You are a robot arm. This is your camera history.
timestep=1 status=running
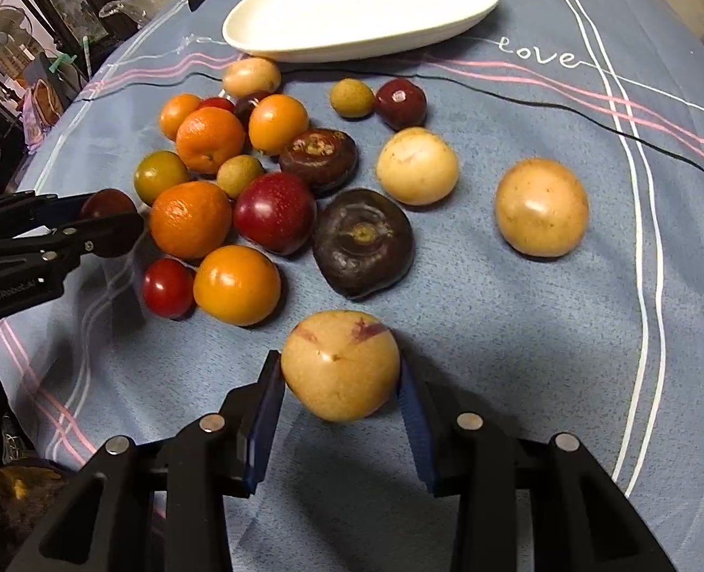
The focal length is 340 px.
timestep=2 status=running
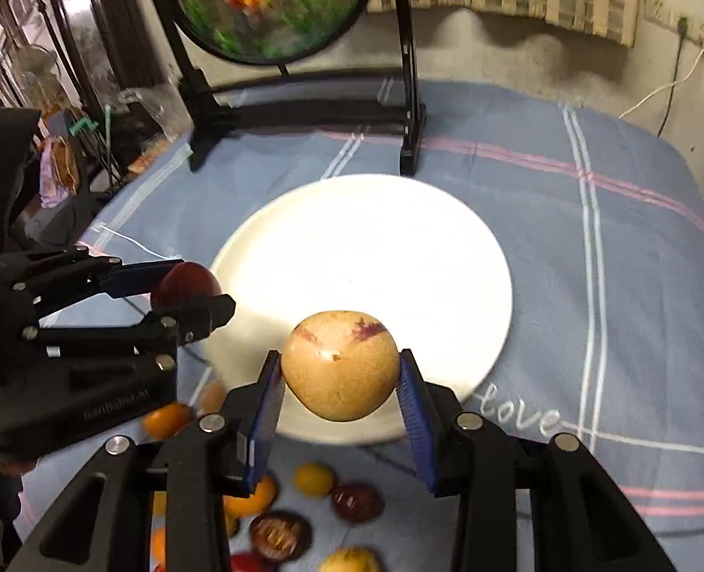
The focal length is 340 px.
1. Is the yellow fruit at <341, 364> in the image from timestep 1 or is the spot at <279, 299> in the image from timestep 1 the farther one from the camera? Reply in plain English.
The spot at <279, 299> in the image from timestep 1 is the farther one.
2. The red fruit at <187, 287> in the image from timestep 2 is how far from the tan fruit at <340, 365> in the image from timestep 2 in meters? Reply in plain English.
~0.100m
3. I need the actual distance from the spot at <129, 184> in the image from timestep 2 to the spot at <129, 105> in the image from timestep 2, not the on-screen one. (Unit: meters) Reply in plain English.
Roughly 1.133m in a straight line.
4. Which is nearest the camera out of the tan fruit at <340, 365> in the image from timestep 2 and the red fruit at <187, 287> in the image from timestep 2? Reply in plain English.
The closer one is the tan fruit.
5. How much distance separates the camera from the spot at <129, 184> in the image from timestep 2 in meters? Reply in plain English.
It's roughly 0.467m from the lens.
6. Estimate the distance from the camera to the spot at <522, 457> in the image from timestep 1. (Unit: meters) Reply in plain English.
The spot at <522, 457> in the image from timestep 1 sits about 0.069m away.
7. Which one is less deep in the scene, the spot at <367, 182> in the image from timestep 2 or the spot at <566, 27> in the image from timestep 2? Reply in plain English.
The spot at <367, 182> in the image from timestep 2 is closest.
